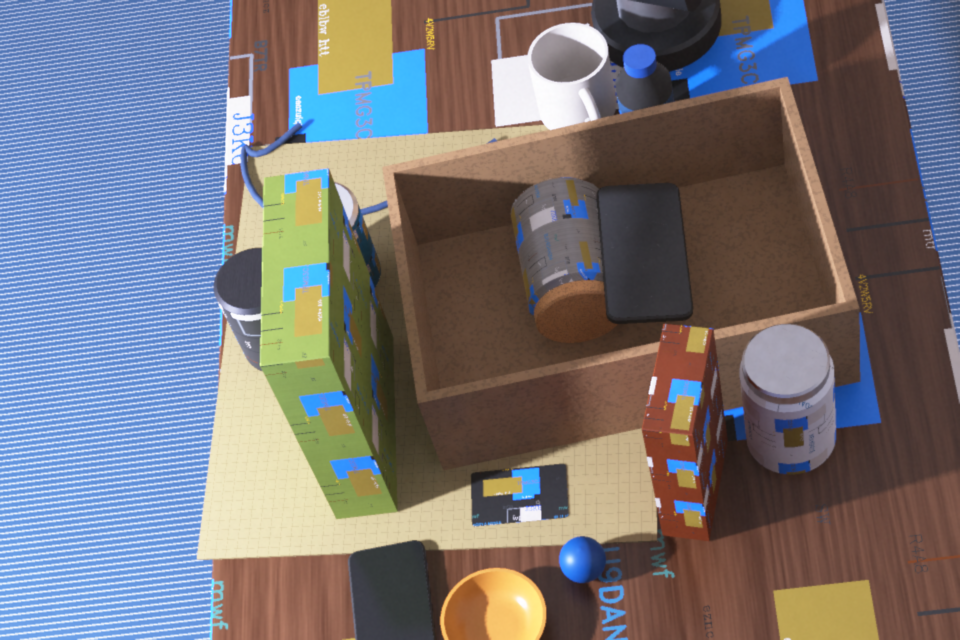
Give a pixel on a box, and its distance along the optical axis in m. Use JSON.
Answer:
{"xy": [685, 431], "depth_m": 1.532}

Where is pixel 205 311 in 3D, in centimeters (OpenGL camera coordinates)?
(-38.9, 1.2, -277.5)

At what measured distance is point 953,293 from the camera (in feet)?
8.487

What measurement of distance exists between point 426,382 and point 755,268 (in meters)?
0.347

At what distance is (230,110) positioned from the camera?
2.041 m

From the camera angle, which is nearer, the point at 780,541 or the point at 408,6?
the point at 780,541

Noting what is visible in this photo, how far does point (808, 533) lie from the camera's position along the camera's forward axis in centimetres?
167.2

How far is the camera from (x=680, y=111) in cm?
179.1

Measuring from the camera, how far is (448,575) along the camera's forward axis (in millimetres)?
1707

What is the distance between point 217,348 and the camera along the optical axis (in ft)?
8.979

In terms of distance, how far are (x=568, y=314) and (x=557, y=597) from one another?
0.842ft

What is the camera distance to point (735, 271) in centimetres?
182.2

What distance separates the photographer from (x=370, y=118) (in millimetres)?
2004

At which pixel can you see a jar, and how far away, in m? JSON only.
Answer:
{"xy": [788, 398], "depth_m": 1.597}

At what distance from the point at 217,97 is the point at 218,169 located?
0.140m

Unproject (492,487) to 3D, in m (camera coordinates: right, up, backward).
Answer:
(0.011, -0.149, -1.744)

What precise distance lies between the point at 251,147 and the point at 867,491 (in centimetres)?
72.8

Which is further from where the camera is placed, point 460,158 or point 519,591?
point 460,158

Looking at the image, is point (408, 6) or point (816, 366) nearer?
point (816, 366)
